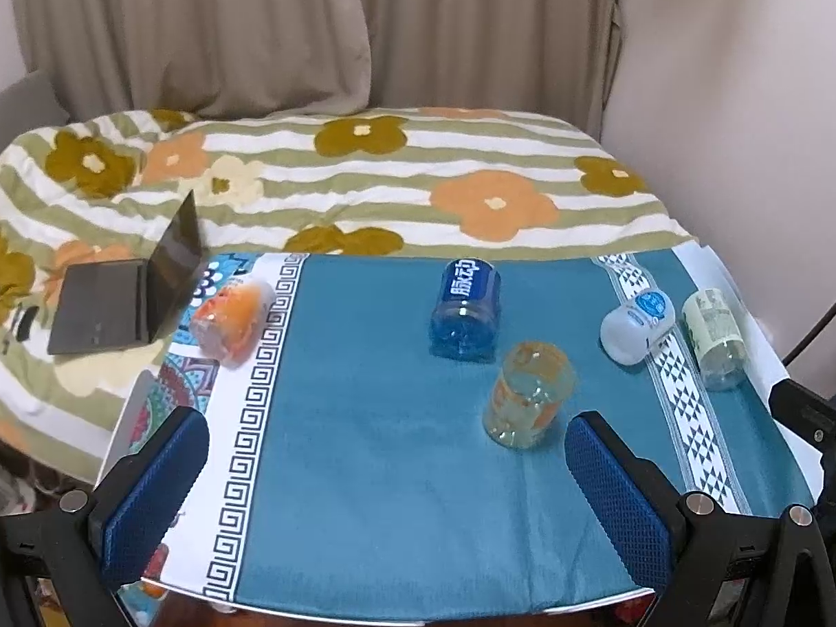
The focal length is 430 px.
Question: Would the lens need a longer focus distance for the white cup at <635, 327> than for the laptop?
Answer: no

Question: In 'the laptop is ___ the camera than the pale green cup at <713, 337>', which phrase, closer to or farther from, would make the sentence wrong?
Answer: closer to

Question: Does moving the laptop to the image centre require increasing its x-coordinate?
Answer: yes

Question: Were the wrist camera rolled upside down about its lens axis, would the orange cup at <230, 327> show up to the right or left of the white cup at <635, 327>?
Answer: right

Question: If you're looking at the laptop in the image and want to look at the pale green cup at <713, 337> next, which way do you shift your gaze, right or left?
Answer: right

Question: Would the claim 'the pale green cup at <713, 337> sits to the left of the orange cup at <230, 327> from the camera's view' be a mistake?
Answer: yes

